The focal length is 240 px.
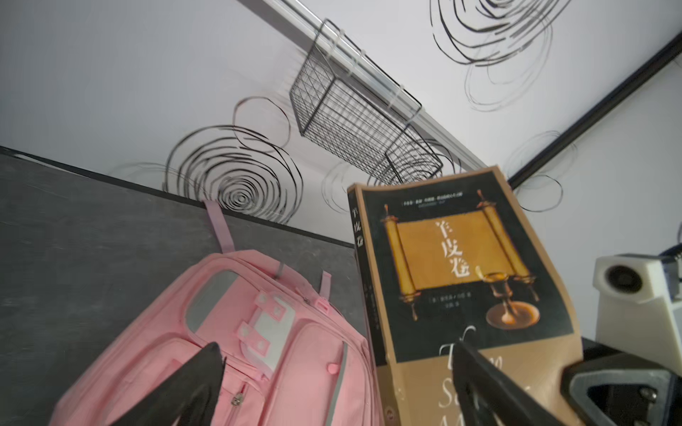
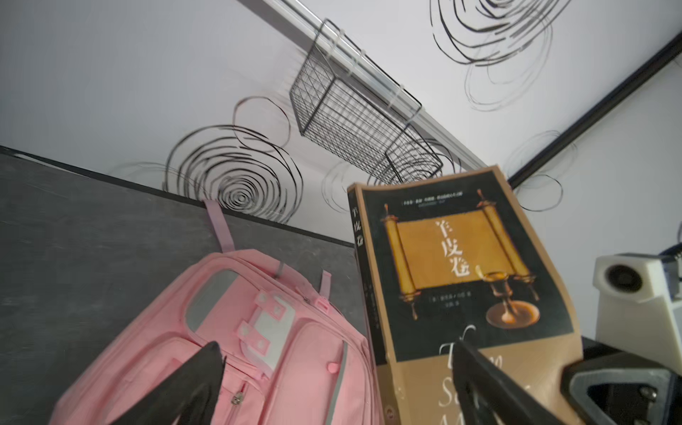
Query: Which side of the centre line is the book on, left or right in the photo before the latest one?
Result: right
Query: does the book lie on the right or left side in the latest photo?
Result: right
